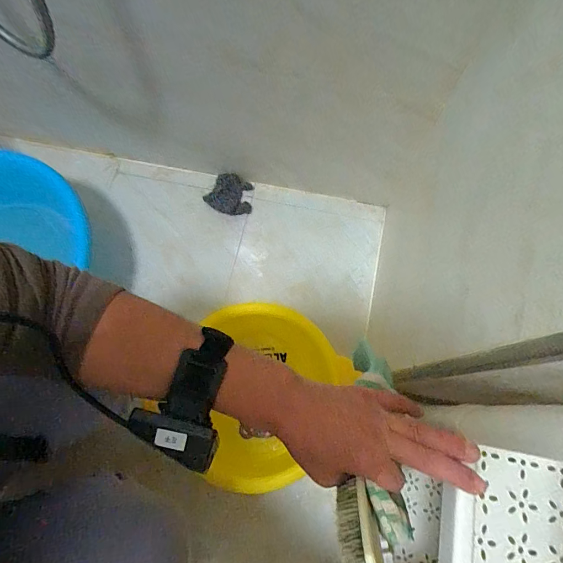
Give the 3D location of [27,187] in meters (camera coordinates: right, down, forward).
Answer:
(-0.466, -0.173, 0.687)

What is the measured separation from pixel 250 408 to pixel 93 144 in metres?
0.734

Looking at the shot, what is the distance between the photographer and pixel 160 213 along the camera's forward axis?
31.03 inches

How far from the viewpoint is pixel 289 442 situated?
29.5 cm

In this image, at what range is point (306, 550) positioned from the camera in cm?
59.0

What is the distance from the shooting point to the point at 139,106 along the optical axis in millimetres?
663

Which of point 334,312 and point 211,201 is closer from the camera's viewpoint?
point 334,312

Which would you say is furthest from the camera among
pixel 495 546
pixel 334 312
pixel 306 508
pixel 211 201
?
pixel 211 201

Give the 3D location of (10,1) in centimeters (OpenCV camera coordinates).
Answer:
(-32.0, -33.0, 44.1)

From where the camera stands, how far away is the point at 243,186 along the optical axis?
0.782 m

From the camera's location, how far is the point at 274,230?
0.774 meters

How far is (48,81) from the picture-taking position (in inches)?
25.43

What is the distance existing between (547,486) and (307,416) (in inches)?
9.14

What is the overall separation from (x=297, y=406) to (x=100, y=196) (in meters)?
0.709

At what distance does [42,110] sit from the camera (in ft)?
2.383

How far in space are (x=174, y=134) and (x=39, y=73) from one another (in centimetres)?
23.2

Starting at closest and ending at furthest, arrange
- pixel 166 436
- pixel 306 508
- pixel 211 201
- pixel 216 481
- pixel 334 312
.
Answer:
1. pixel 166 436
2. pixel 216 481
3. pixel 306 508
4. pixel 334 312
5. pixel 211 201

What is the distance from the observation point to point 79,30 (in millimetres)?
509

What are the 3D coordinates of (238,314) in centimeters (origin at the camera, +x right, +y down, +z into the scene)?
(-7.1, 5.5, 61.6)

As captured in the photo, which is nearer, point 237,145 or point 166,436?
point 166,436

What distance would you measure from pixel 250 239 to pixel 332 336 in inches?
10.03

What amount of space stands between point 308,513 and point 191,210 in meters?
0.602

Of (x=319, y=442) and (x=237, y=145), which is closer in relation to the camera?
(x=319, y=442)
